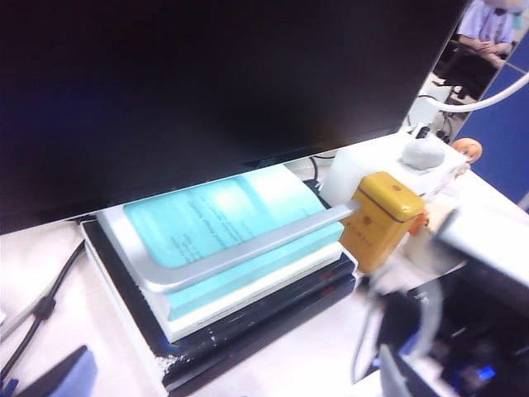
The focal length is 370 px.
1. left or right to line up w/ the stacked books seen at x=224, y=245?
left
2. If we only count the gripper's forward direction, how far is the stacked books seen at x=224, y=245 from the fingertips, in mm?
271
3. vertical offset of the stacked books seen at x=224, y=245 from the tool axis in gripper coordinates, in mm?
164 down
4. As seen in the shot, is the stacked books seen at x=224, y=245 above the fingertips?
yes
